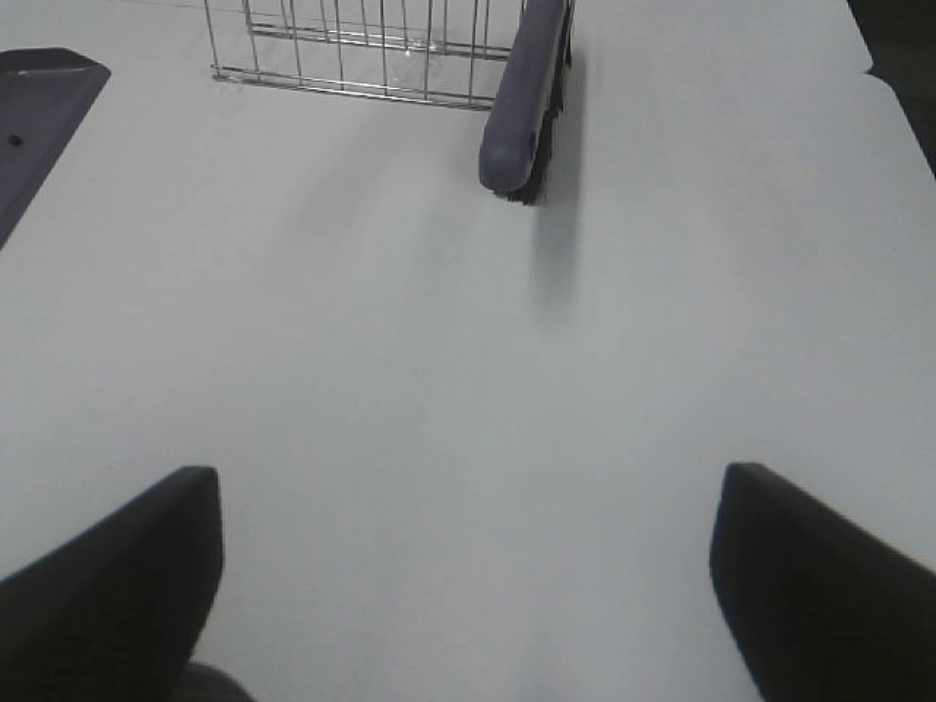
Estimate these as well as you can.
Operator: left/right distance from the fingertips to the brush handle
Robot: right by 3.5 centimetres
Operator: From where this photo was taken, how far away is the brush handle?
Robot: approx. 40.2 centimetres
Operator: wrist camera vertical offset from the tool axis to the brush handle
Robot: up by 4.3 centimetres
